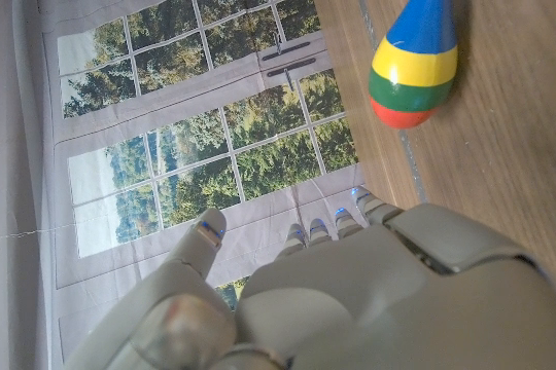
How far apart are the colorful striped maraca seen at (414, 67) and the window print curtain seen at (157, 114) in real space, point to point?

About 634 millimeters apart.

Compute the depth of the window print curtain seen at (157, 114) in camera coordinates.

It's about 579 millimeters away.

